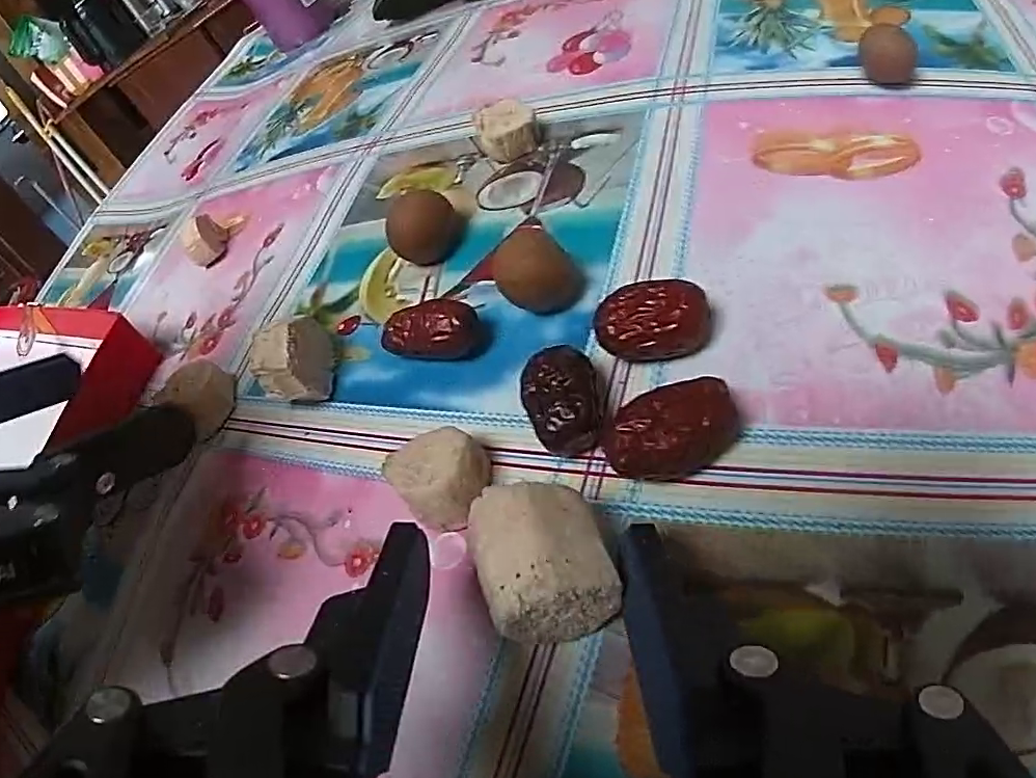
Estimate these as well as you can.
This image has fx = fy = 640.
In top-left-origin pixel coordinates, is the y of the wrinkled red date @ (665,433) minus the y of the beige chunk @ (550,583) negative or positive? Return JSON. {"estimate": "negative"}
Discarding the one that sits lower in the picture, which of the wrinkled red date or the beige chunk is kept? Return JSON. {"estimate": "the wrinkled red date"}
